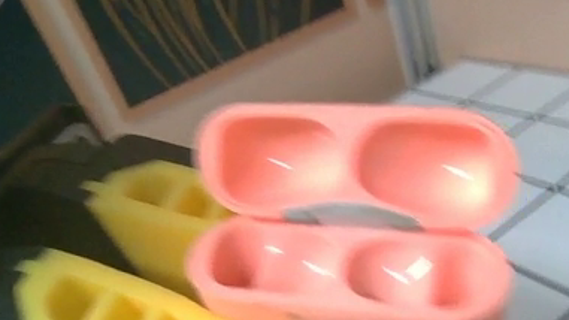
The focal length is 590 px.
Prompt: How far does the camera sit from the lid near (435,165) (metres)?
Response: 0.109 metres.

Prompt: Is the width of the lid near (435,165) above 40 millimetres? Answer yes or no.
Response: No.

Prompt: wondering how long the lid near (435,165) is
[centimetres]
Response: 6.0 centimetres.

